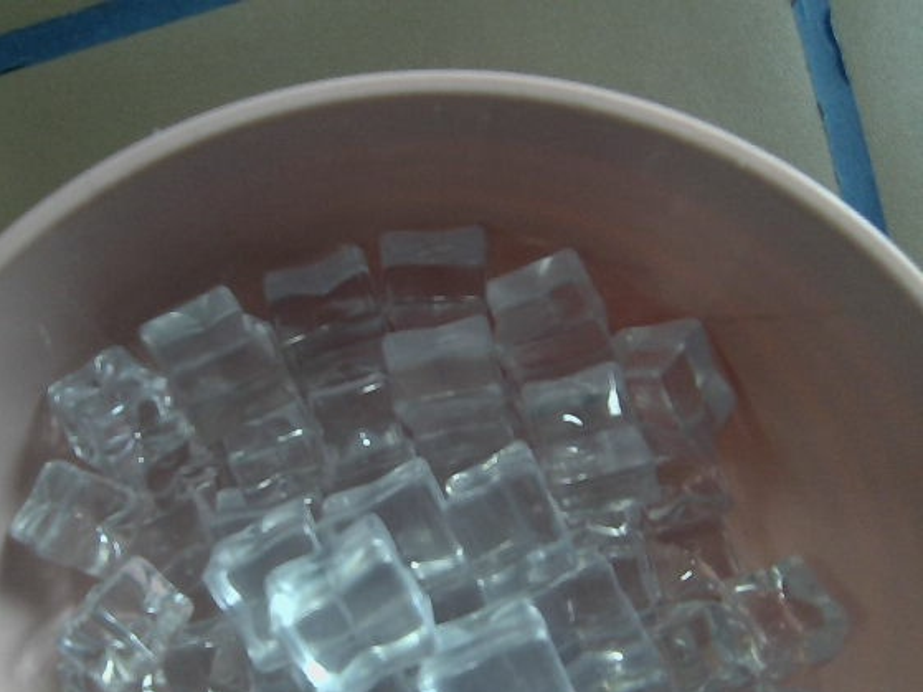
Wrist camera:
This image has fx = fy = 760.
The ice at <352, 620> is roughly 2.8 cm across.
